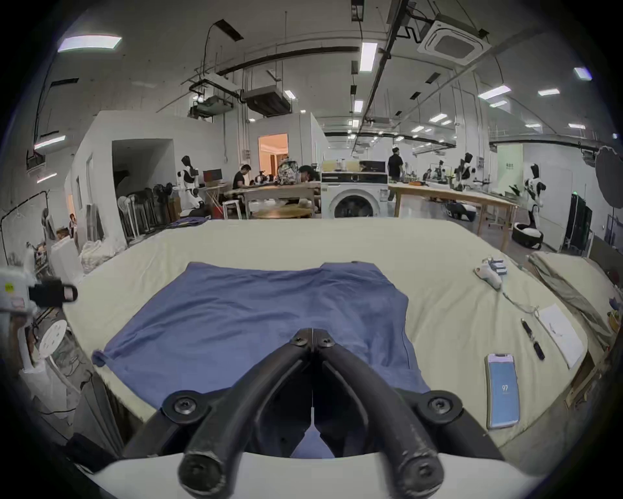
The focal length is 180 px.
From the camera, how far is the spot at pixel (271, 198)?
Approximately 1.81 metres.
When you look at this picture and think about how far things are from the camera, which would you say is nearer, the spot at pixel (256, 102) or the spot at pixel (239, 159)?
It's the spot at pixel (256, 102).
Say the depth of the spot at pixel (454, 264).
Maybe 0.52 metres.
